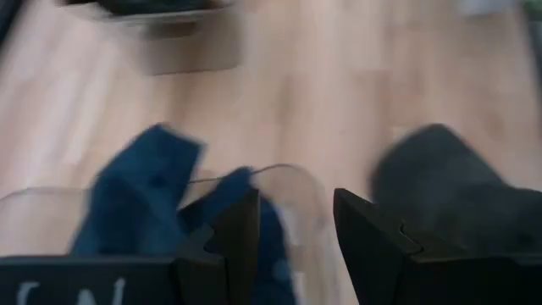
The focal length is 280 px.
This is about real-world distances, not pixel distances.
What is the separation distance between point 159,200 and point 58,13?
16.03 inches

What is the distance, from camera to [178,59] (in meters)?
0.373

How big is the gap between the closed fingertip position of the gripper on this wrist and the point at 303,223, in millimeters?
207

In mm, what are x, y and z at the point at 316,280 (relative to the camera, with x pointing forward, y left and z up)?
(290, -46, -133)

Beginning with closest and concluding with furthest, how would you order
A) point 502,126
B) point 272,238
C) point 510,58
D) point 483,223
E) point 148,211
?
point 148,211 → point 272,238 → point 483,223 → point 502,126 → point 510,58

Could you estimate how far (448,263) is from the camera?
0.154 ft

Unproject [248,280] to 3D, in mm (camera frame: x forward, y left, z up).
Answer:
(81, 7, -37)

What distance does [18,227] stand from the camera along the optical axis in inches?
11.97

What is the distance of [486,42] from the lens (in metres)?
0.387

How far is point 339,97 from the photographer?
357 millimetres

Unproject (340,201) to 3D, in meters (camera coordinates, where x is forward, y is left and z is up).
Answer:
(0.096, -0.023, -0.016)

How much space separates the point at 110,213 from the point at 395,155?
0.263 m

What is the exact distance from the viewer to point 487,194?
0.892 feet

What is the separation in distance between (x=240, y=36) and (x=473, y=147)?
1.112 ft

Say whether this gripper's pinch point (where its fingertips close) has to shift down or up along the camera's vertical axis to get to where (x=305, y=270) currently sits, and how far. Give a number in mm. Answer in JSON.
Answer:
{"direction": "down", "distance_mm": 104}

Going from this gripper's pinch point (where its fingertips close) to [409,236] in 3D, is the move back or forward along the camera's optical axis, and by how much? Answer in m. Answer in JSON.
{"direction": "back", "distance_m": 0.043}

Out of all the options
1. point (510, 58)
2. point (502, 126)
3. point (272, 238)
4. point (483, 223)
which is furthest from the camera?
point (510, 58)

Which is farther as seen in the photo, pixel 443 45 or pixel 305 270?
pixel 443 45

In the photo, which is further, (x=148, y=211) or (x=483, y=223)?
(x=483, y=223)

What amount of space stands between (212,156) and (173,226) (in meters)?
0.167

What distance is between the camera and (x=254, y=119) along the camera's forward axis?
1.135ft

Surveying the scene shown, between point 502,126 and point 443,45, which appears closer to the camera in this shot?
point 502,126

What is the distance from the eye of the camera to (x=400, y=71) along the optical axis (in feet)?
1.216

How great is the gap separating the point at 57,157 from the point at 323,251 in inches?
13.15

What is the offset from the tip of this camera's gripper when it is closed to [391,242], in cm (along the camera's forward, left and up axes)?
(-4.6, -1.8, -0.1)

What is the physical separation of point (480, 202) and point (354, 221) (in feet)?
0.856

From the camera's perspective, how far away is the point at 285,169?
0.327 m
